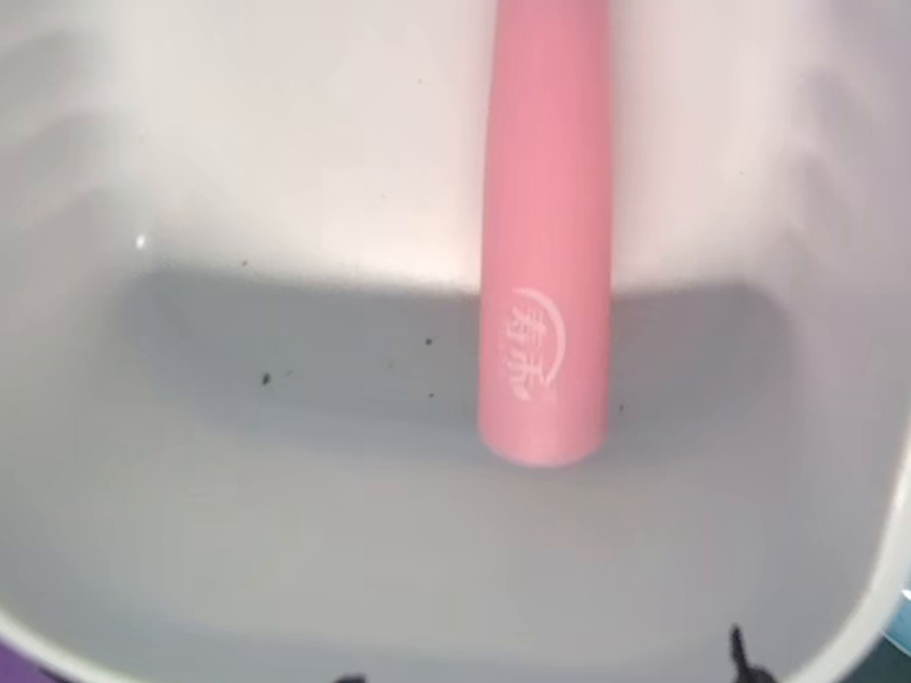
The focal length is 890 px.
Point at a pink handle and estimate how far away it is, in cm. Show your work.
Location: (548, 151)
Edges: (486, 155), (612, 158)
Size in the image = sqrt((612 - 486)**2 + (158 - 155)**2) = 126 px
Physical size ~ 2.2 cm
Depth = focal length * physical size / size in the image = 890 * 2.2 / 126 = 15.5 cm
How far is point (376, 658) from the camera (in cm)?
16.1
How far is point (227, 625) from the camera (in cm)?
16.4
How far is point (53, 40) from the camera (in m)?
0.162
